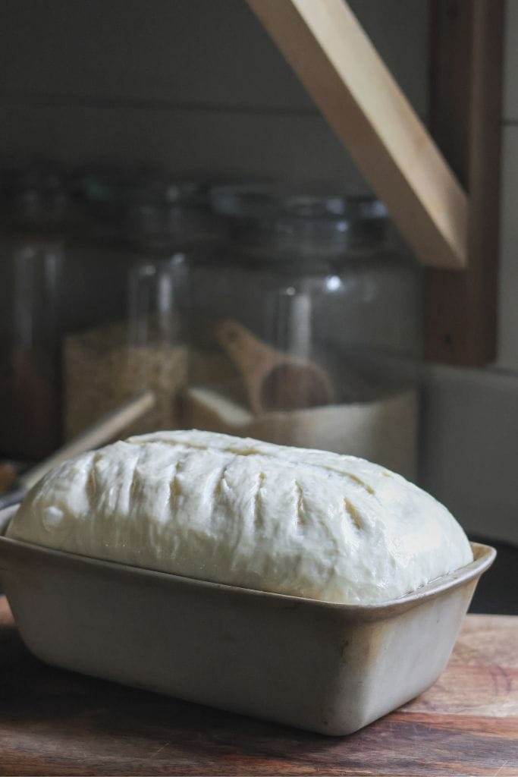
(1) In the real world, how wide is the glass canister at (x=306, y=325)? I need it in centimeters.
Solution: The glass canister at (x=306, y=325) measures 18 cm across.
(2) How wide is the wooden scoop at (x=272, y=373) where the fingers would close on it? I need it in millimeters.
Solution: The wooden scoop at (x=272, y=373) measures 47 mm across.
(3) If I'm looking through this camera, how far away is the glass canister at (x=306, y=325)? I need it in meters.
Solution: The glass canister at (x=306, y=325) appears at a camera distance of 1.22 m.
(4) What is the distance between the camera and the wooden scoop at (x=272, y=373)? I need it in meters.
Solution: From where the picture was taken, the wooden scoop at (x=272, y=373) is about 1.20 m away.
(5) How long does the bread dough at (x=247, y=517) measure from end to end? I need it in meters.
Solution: End to end, the bread dough at (x=247, y=517) spans about 0.21 m.
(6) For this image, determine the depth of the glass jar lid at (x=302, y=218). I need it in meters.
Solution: The glass jar lid at (x=302, y=218) has a depth from the camera of 1.21 m.
